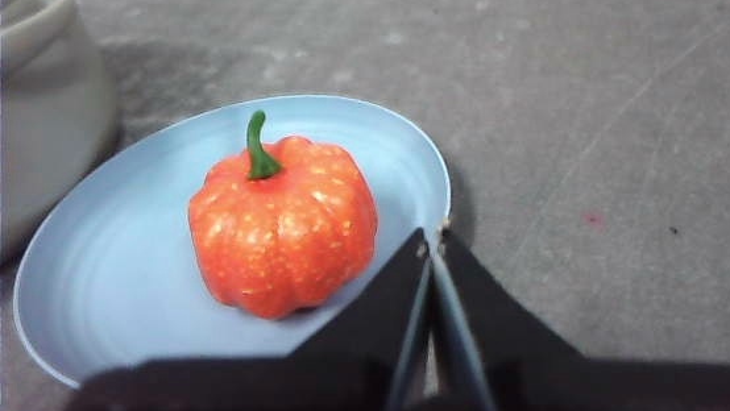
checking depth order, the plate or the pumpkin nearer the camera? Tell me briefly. The pumpkin is in front.
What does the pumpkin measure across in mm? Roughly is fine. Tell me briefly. About 74 mm across.
